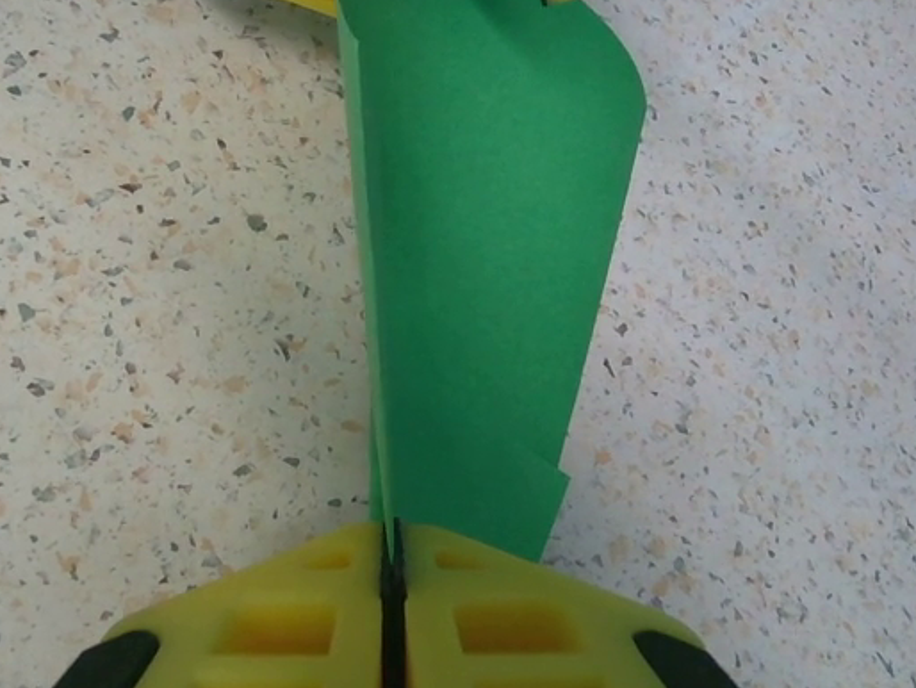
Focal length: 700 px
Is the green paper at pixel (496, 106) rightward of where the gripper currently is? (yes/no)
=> yes
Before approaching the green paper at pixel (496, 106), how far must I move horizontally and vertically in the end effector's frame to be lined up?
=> right 23 mm, up 43 mm
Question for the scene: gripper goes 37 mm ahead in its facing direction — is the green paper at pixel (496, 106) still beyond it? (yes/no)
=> yes
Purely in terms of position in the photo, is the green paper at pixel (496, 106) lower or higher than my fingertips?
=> higher
